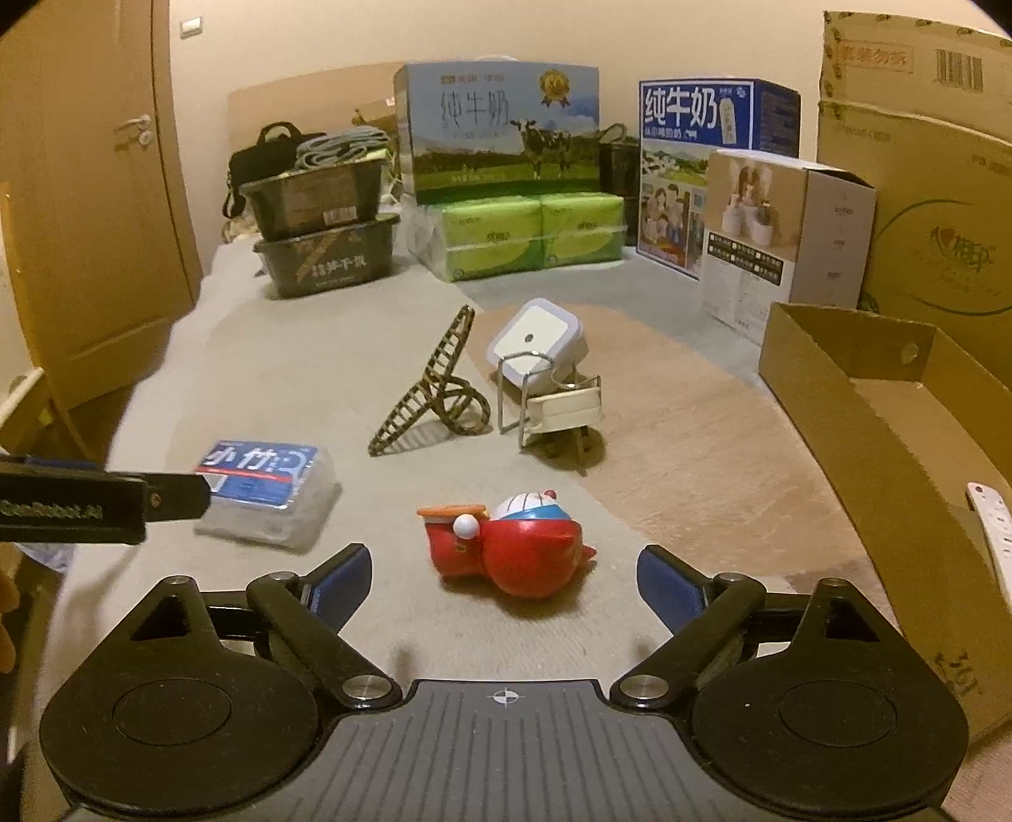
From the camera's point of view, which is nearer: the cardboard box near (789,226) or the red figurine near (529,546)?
red figurine
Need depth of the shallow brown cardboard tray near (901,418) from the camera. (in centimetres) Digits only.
29.2
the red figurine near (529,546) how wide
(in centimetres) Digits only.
4.0
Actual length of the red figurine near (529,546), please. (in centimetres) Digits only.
6.4
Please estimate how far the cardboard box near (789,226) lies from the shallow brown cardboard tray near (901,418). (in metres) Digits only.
0.190
